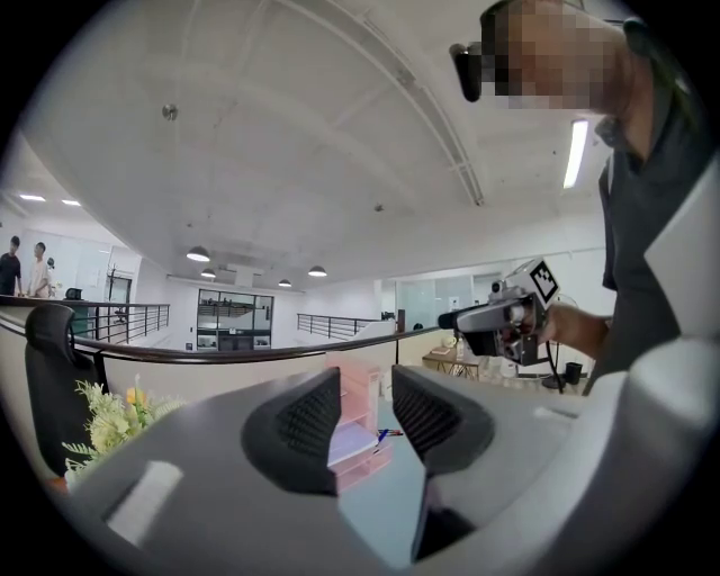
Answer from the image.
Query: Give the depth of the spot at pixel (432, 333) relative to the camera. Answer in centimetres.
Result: 203.0 cm
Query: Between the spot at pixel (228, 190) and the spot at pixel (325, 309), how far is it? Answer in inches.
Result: 178.9 in
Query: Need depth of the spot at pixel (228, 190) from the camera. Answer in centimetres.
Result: 247.6 cm
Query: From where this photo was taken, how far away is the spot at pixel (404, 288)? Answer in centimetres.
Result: 574.6 cm
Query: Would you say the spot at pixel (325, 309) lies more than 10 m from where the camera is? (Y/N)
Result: N
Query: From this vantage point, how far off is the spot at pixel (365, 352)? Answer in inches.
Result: 44.0 in
